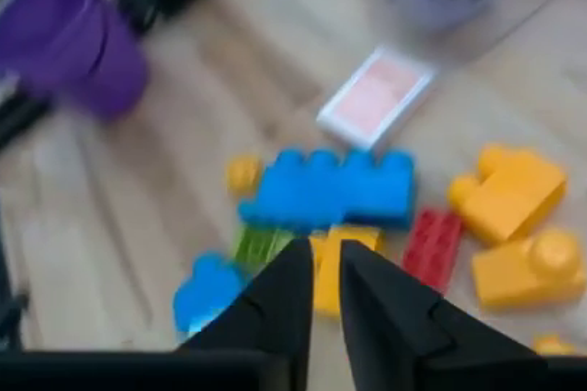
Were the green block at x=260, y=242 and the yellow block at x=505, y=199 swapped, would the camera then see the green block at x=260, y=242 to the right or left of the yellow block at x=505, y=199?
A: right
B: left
A
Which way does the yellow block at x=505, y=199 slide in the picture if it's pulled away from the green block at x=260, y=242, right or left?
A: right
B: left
A
